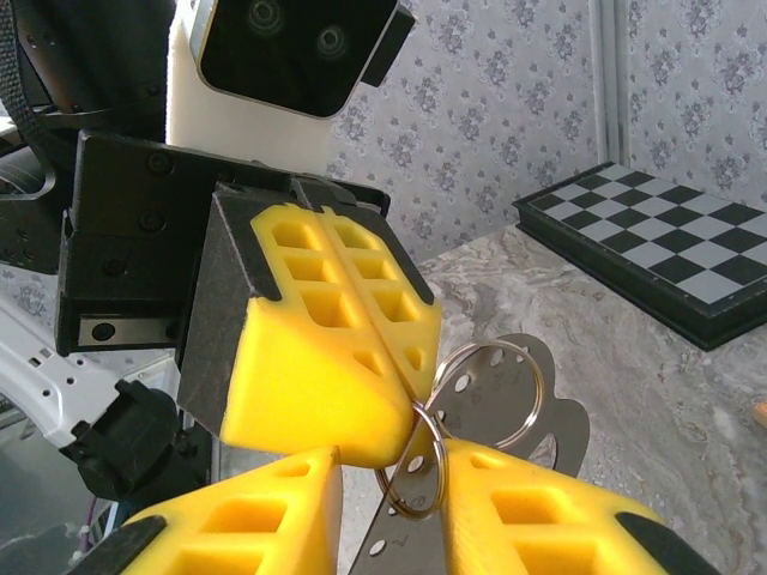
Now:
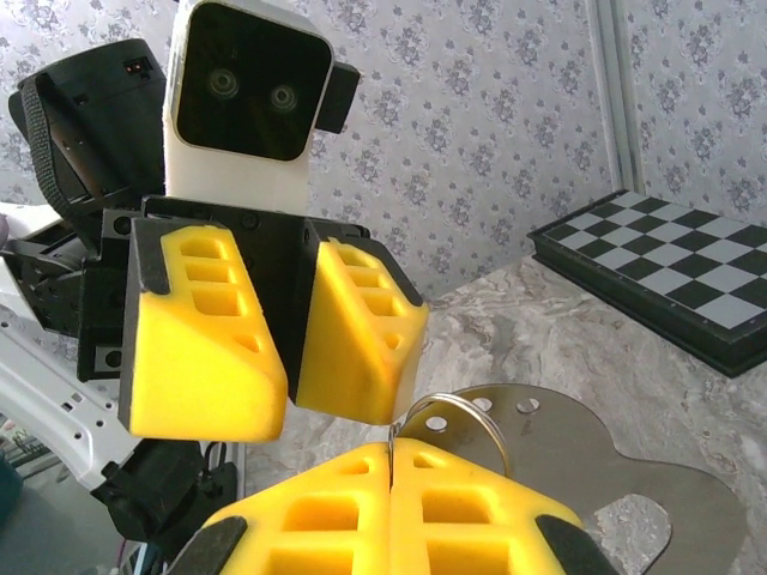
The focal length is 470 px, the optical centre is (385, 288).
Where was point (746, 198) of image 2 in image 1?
[729, 176]
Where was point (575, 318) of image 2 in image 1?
[557, 288]
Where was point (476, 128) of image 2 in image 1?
[467, 90]
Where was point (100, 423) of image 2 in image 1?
[70, 380]
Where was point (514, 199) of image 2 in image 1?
[501, 166]
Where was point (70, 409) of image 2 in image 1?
[38, 364]
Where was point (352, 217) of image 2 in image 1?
[335, 176]
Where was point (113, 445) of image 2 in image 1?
[84, 403]
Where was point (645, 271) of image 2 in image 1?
[629, 244]
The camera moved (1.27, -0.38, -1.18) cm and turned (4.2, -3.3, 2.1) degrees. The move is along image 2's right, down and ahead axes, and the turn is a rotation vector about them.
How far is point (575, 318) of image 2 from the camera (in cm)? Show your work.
In image 1: (557, 288)
Lens distortion: small
With the camera's turn undone = (557, 288) rotated by (-4.2, 3.3, -2.1) degrees = (589, 316)
Disparity in x = 589 - 575 = 14 px
Pixels from centre = 589 - 385 = 204 px
Depth = (focal length * move right - pixels from centre * move ahead) / disparity = (470 * 1.27 - 204 * (-1.18)) / 14 = (596.9 - (-240.72)) / 14 = 837.62 / 14 = 59.8 cm
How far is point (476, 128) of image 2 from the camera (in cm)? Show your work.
In image 1: (467, 90)
Lens distortion: small
With the camera's turn undone = (467, 90) rotated by (-4.2, 3.3, -2.1) degrees = (486, 124)
Disparity in x = 486 - 476 = 10 px
Pixels from centre = 486 - 385 = 101 px
Depth = (focal length * move right - pixels from centre * move ahead) / disparity = (470 * 1.27 - 101 * (-1.18)) / 10 = (596.9 - (-119.18)) / 10 = 716.08 / 10 = 71.6 cm
